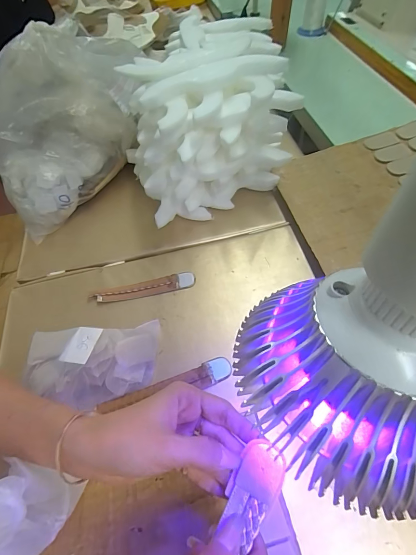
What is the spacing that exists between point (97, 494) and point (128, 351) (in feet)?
0.453

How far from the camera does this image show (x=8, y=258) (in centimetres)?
130.2

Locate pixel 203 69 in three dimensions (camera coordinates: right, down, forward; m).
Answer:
(-0.007, -0.281, 0.407)

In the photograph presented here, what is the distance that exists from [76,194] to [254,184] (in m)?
0.298

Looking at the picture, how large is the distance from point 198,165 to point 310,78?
70.0 cm

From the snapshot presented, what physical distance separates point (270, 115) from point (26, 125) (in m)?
0.370

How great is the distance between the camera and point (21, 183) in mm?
465

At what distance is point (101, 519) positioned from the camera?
298 millimetres

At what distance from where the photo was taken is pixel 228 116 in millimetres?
411

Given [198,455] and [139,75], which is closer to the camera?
[198,455]

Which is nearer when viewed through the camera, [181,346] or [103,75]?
[181,346]

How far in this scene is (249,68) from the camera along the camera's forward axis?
0.423 metres

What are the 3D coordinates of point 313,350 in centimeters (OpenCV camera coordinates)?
(3.7, 2.6, 11.3)

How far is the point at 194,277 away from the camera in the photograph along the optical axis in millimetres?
444

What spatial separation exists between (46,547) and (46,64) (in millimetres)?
549

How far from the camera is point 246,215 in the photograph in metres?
0.507

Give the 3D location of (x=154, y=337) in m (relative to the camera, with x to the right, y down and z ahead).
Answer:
(-0.068, 0.076, 0.391)

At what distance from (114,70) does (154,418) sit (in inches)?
17.73

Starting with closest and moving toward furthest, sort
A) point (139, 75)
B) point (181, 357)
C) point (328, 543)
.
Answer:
point (328, 543) < point (181, 357) < point (139, 75)

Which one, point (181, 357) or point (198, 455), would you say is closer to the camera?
point (198, 455)

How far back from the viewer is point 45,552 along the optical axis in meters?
0.285

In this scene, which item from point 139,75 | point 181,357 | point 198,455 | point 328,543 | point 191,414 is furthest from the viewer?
point 139,75

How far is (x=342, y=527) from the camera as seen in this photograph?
29.7 centimetres
